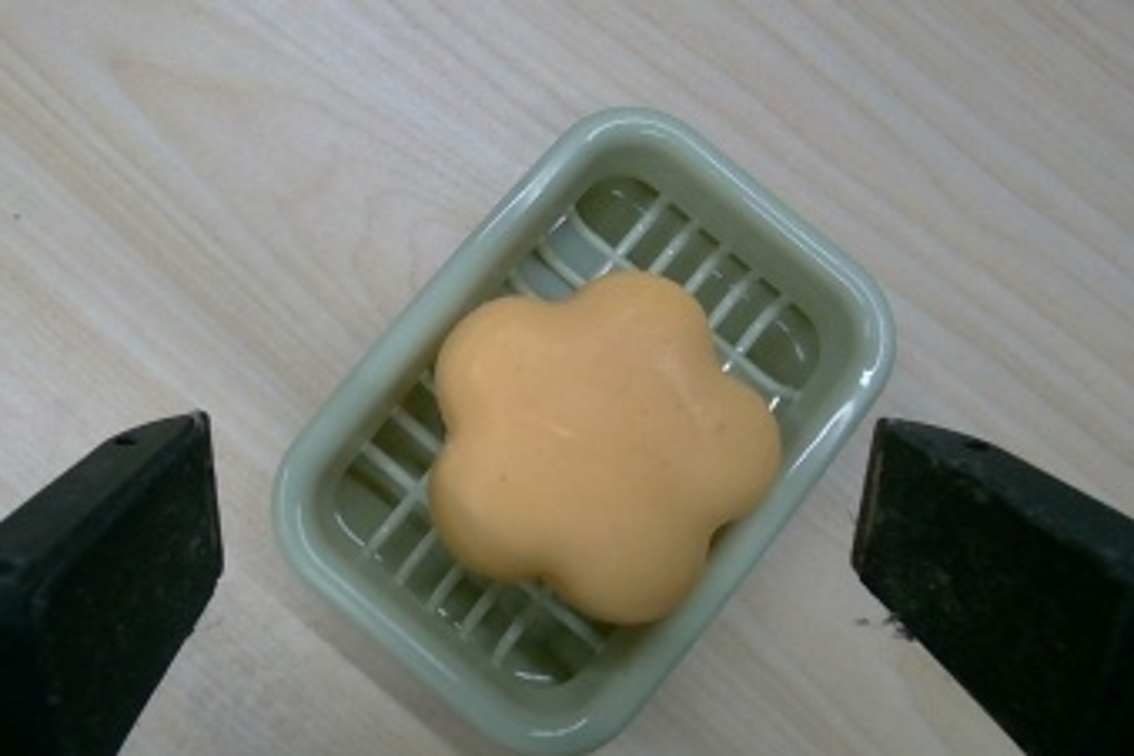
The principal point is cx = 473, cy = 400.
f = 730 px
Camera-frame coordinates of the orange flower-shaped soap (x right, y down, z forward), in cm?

[2.4, 0.9, 12.6]

